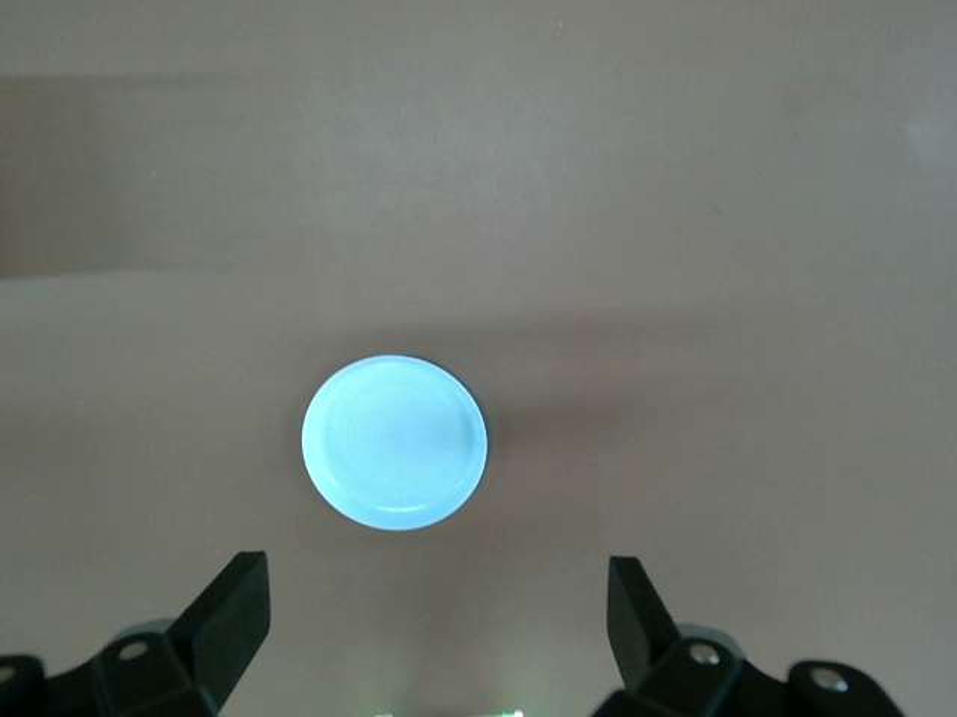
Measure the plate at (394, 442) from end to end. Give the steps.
Real span ≈ 18.8 cm
Opposite edges: (301, 443), (488, 443)
Span in the image = 488 − 301 = 187 px
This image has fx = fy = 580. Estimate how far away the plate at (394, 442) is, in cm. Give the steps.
Depth = focal length × real span ÷ span in the image = 580 × 18.8 ÷ 187 = 58.3 cm
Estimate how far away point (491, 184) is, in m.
0.54
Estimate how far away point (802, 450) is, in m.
0.59
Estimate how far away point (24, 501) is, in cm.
60.7
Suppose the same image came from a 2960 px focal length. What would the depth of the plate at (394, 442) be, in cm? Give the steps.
Depth = focal length × real span ÷ span in the image = 2960 × 18.8 ÷ 187 = 297.6 cm
